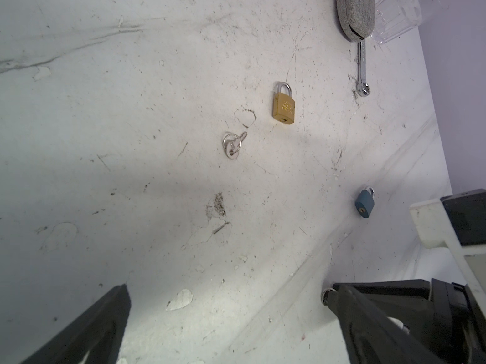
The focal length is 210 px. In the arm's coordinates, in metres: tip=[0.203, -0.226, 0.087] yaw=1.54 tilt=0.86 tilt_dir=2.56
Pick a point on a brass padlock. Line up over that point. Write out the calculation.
Brass padlock: pixel (283, 108)
Going straight down, the gripper lands at: (182, 276)
Error right in the picture ≈ 0.095 m
Error up in the picture ≈ 0.146 m
Picture right, in the arm's axes = (cos(yaw), sin(yaw)) = (cos(1.54), sin(1.54)) = (0.031, 1.000)
Picture up, in the arm's axes = (-sin(yaw), cos(yaw)) = (-1.000, 0.031)
Move = error right × picture right + error up × picture up = 0.095 × (0.031, 1.000) + 0.146 × (-1.000, 0.031) = (-0.143, 0.100) m
New position = tip + move = (0.203, -0.226) + (-0.143, 0.100) = (0.060, -0.126) m
Distance to move = √((-0.143)² + 0.100²) = 0.174 m
Lined up already (within 0.02 m)? 0.174 ≥ 0.02, so no
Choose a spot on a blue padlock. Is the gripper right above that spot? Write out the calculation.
Blue padlock: pixel (364, 202)
Going straight down, the gripper lands at: (182, 276)
Error right in the picture ≈ 0.229 m
Error up in the picture ≈ 0.063 m
Picture right, in the arm's axes = (cos(yaw), sin(yaw)) = (cos(1.54), sin(1.54)) = (0.031, 1.000)
Picture up, in the arm's axes = (-sin(yaw), cos(yaw)) = (-1.000, 0.031)
Move = error right × picture right + error up × picture up = 0.229 × (0.031, 1.000) + 0.063 × (-1.000, 0.031) = (-0.056, 0.231) m
New position = tip + move = (0.203, -0.226) + (-0.056, 0.231) = (0.147, 0.005) m
Distance to move = √((-0.056)² + 0.231²) = 0.238 m
Lined up (within 0.02 m)? 0.238 ≥ 0.02, so no
